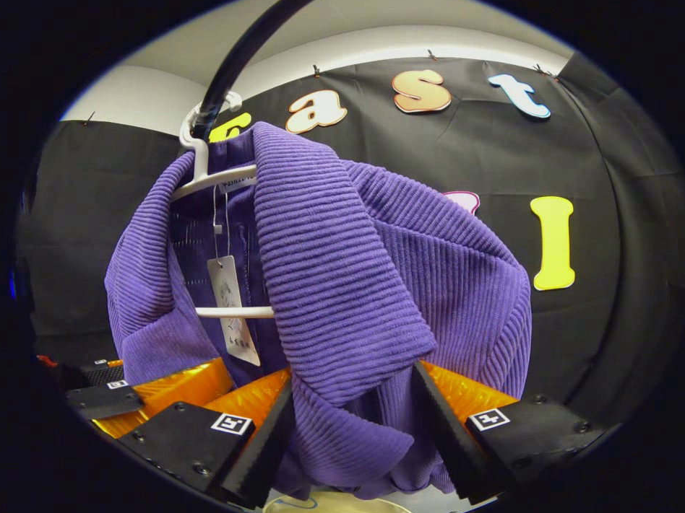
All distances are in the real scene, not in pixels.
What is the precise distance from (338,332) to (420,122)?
73.5 centimetres

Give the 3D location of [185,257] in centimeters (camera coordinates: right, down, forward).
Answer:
(-13.2, 0.1, 16.1)

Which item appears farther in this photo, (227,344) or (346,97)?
(346,97)

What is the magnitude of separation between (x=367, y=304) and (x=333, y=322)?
0.052 ft

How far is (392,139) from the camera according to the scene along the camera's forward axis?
59.2 centimetres

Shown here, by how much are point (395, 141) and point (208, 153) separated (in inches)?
23.67

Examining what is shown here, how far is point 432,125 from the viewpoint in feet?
1.816

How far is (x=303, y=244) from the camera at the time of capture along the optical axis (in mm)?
89

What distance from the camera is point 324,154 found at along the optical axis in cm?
10.6

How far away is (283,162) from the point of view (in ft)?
0.316

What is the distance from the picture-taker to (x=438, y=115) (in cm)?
54.5

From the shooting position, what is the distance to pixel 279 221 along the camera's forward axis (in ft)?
0.295

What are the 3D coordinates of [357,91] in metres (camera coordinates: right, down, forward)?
(0.042, -0.685, 0.632)

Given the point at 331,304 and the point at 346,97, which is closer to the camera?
the point at 331,304

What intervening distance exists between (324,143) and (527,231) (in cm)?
67.2

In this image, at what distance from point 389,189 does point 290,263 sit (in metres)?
0.065

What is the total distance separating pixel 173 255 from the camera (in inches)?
5.12

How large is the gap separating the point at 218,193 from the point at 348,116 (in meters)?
0.692

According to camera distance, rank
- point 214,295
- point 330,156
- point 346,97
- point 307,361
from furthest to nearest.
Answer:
point 346,97, point 214,295, point 330,156, point 307,361

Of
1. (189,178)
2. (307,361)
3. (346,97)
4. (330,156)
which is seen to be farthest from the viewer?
(346,97)

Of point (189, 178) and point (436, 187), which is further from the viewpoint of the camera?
point (436, 187)

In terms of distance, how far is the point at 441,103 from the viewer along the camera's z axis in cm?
53.8

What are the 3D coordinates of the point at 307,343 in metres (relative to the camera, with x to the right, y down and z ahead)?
(-0.014, 0.039, 0.084)
